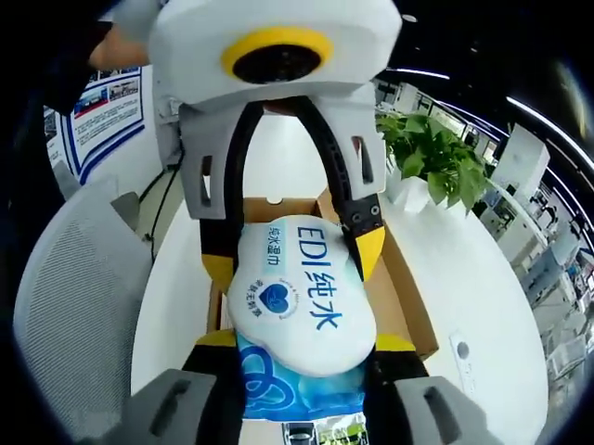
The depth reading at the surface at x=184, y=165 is 8.0 centimeters.
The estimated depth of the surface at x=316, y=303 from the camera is 9.0 centimeters.
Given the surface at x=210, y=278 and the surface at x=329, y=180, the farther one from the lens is the surface at x=210, y=278.
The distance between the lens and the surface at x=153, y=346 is 19.8 centimeters.
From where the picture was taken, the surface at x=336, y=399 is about 6.9 centimeters away.
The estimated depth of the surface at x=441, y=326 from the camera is 29.5 centimeters.
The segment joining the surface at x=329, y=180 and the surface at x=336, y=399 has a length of 11.0 centimeters.
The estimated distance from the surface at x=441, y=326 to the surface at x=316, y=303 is 36.5 centimeters.
